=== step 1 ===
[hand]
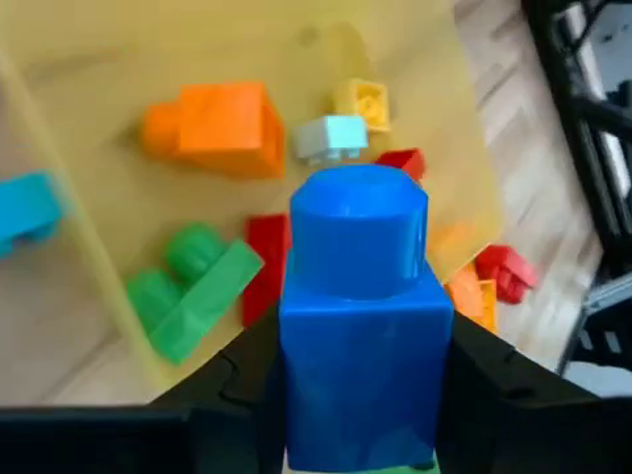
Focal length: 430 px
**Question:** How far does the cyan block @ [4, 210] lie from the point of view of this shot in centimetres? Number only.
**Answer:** 14.8

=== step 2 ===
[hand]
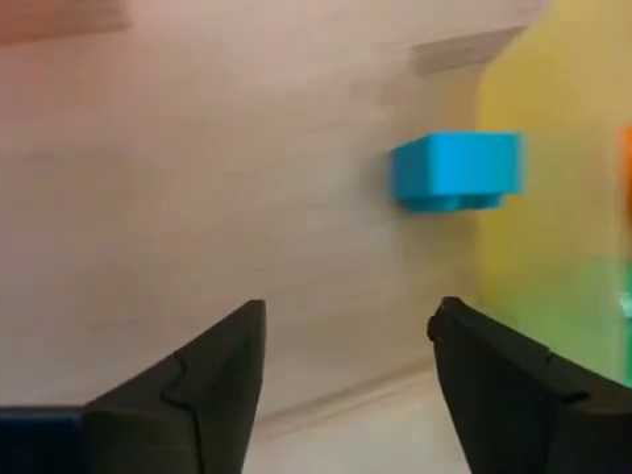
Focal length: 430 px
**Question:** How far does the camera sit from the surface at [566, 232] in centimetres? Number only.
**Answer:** 13.0

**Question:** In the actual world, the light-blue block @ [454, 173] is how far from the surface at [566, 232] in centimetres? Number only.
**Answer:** 3.8

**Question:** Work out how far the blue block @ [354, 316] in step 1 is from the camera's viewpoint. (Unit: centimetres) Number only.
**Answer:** 7.4

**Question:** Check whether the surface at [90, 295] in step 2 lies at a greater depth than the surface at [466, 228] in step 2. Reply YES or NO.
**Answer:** NO

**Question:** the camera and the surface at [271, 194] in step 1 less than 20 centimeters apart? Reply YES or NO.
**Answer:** NO

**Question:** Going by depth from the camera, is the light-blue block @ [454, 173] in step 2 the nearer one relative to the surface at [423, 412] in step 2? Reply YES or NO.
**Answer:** YES

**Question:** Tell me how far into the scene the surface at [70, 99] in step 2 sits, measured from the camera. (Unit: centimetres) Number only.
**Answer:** 13.5

